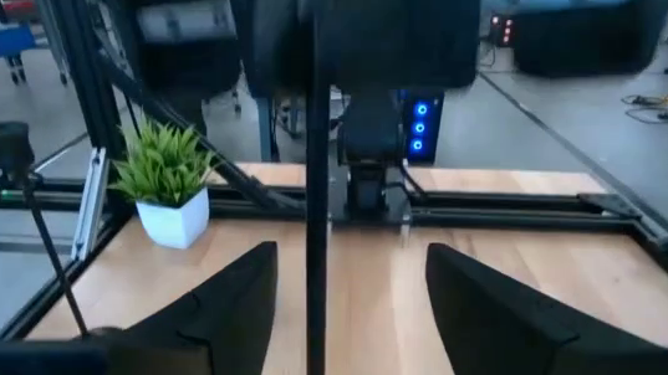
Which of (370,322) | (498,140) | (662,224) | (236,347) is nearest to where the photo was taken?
(236,347)

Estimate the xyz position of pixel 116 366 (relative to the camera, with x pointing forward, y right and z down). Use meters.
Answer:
(0.035, -0.020, 0.016)

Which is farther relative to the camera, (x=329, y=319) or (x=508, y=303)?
(x=329, y=319)

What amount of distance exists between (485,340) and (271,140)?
6.106ft

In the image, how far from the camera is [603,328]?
0.211 ft

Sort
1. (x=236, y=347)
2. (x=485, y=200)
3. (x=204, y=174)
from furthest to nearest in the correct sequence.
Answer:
(x=485, y=200), (x=204, y=174), (x=236, y=347)

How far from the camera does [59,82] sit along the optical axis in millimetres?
4261

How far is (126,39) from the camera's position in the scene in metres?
0.163

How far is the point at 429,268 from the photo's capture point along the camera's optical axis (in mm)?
106

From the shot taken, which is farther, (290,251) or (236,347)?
(290,251)

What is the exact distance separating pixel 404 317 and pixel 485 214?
22.9cm

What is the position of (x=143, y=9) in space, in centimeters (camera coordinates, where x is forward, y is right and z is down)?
(15.8, -7.6, -7.1)

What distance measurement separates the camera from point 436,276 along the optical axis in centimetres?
10.0

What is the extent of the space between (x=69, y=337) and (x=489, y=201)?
55.8 centimetres

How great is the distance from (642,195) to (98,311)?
9.260 ft

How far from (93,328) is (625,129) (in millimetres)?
3912

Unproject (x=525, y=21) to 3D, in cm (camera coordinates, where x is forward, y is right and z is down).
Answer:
(14.5, 6.8, -5.9)

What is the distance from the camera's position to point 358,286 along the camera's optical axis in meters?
0.469

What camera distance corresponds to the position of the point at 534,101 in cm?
396.9

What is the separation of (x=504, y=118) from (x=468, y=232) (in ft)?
10.887

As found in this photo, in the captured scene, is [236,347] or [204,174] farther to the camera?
[204,174]

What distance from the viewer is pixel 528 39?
0.147 meters

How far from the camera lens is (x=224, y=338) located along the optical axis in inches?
2.48
